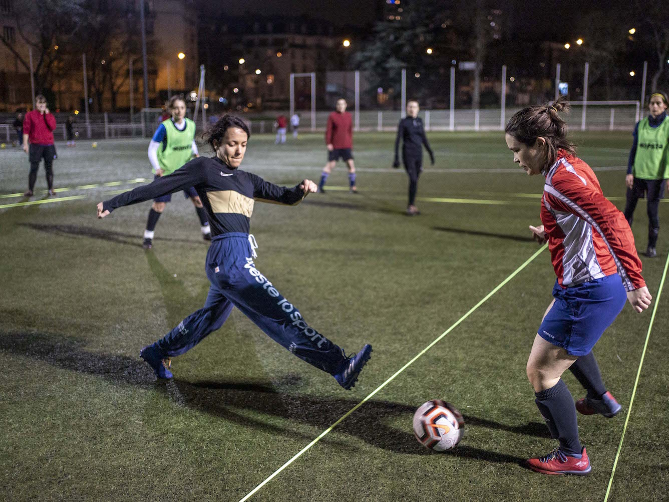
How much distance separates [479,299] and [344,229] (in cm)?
430

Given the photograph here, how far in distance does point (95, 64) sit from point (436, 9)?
35.5 meters

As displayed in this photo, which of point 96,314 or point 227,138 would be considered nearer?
point 227,138

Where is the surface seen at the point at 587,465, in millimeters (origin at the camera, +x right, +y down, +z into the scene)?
(1394, 1185, 3529)

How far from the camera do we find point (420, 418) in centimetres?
371

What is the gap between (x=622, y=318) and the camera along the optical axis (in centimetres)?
628

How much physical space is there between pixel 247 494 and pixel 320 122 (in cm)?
5712

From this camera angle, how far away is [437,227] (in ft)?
36.1

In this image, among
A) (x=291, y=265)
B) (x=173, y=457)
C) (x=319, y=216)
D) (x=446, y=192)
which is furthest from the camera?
(x=446, y=192)

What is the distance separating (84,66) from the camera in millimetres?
45398

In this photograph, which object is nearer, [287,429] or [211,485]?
[211,485]

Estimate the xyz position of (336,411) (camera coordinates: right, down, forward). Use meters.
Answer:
(0.01, 1.09, 4.32)

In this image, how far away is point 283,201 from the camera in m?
4.46

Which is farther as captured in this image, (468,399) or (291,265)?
(291,265)

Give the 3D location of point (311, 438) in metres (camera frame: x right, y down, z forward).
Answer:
(-0.14, 1.16, 3.94)

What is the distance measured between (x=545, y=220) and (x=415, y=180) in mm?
8694

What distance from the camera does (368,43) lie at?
74.0m

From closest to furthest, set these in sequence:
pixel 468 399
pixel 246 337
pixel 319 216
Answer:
1. pixel 468 399
2. pixel 246 337
3. pixel 319 216

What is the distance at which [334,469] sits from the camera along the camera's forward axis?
141 inches

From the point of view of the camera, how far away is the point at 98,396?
4.50 m

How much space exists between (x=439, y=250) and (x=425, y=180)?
8887 mm

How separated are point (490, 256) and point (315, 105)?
71637mm

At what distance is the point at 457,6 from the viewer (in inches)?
2621
